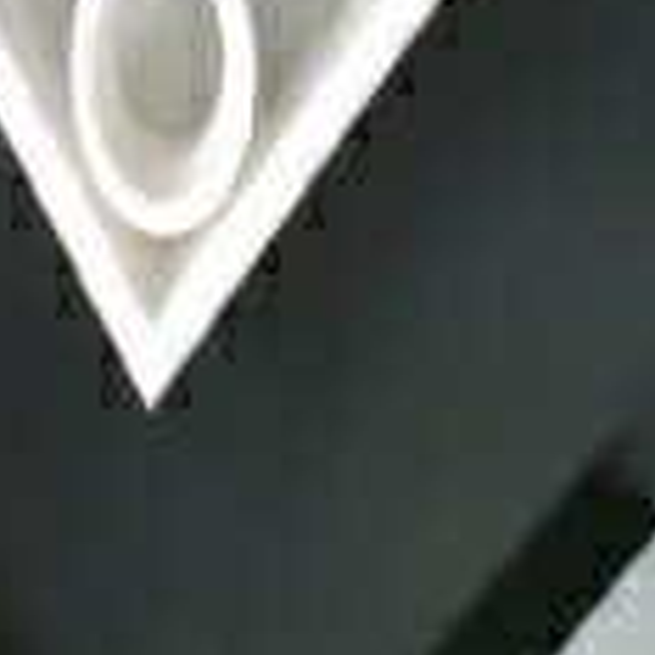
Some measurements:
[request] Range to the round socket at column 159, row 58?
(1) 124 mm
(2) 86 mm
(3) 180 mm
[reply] (3) 180 mm
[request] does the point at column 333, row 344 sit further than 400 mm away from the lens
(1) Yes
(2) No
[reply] (2) No
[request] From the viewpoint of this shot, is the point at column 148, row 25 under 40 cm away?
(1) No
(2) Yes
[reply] (2) Yes
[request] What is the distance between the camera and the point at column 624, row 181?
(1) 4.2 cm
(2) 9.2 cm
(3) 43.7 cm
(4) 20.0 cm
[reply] (4) 20.0 cm
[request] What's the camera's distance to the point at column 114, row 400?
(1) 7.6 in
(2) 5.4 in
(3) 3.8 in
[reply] (1) 7.6 in
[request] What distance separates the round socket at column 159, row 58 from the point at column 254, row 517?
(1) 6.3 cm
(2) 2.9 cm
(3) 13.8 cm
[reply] (1) 6.3 cm
